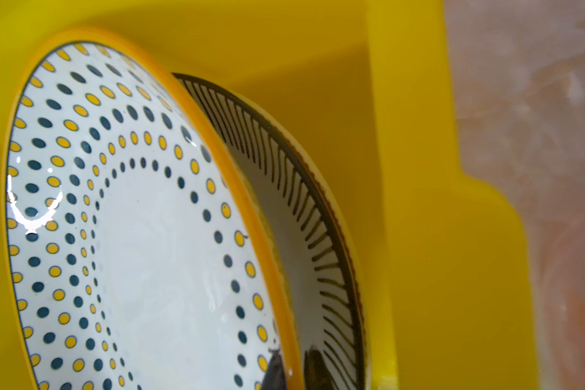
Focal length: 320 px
(1) Could the fingertips reach the dotted plate at pixel (144, 302) only by traveling more than 9 inches in a straight line? True or false?
Solution: False.
(2) Down or up in the picture: which way must the yellow plastic bin at pixel (214, 6) go to end up at the dotted plate at pixel (144, 302)?
Solution: Down.
(3) State whether the fingertips appear to the right or left of the yellow plastic bin at pixel (214, 6) in the image.
Solution: Right.
